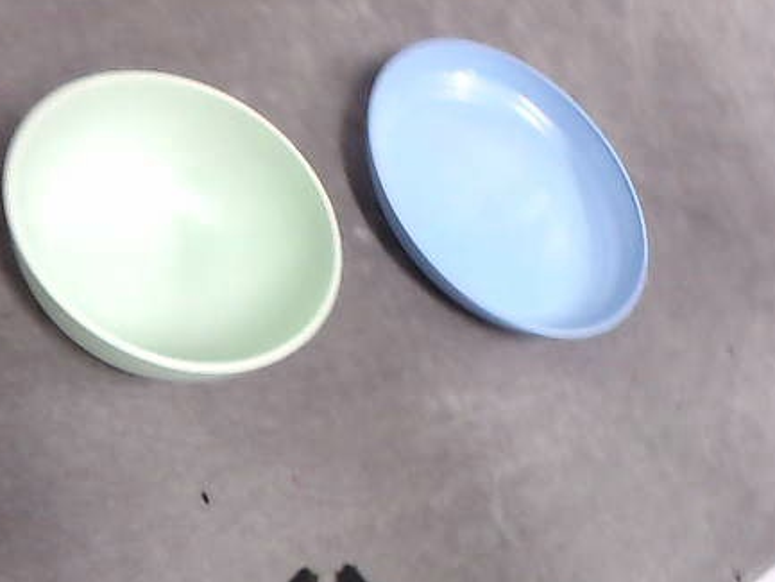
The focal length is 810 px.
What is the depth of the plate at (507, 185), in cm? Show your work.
Actual span ≈ 20.1 cm
Opposite edges: (392, 56), (613, 326)
Span in pixels = sqrt((613 - 392)^2 + (326 - 56)^2) = 349 px
Distance from the camera = focal length * actual span / span in pixels = 810 * 20.1 / 349 = 46.7 cm
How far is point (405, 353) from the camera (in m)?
0.424
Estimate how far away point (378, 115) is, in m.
0.450
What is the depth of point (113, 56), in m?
0.410
